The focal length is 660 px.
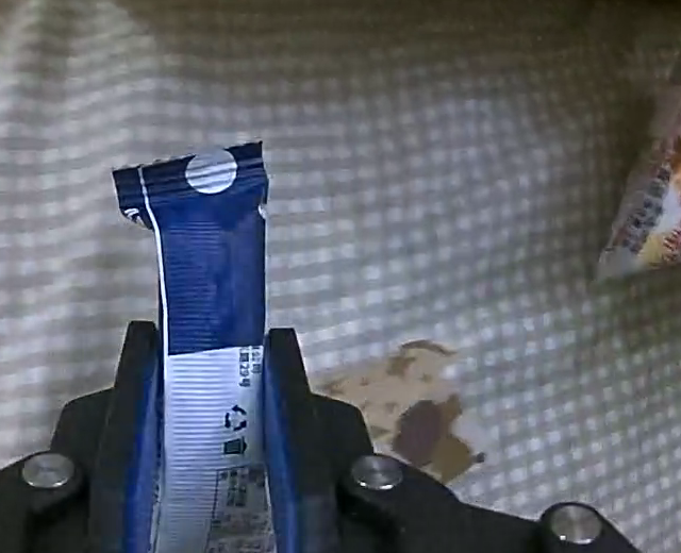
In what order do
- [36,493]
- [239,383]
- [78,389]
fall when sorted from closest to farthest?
[36,493], [239,383], [78,389]

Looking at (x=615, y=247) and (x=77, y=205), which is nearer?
(x=77, y=205)

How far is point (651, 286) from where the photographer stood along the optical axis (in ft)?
0.68

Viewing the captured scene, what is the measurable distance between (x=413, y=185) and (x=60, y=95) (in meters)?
0.10

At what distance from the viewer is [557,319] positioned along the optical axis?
0.642ft

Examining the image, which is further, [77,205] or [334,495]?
[77,205]

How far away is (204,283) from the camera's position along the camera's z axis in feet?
0.37

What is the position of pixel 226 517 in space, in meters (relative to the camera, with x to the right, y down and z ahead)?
(-0.018, 0.043, 0.109)

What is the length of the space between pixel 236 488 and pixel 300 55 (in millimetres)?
128

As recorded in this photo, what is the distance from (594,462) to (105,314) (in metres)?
0.15

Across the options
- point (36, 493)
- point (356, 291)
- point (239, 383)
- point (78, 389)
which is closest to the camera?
point (36, 493)

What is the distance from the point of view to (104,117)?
16.5cm

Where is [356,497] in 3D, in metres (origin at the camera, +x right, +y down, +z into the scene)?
(0.003, 0.028, 0.081)

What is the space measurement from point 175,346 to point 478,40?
0.483ft

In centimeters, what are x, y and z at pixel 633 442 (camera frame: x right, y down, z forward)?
(9.8, 5.6, 19.7)

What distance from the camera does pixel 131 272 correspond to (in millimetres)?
160

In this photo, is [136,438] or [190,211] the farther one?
[190,211]

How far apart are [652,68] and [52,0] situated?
0.692 ft

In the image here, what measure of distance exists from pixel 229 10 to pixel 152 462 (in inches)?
5.50

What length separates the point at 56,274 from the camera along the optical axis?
0.508 feet

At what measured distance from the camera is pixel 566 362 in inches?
7.68

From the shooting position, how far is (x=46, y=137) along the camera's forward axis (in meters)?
0.16

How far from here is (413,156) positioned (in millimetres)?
190
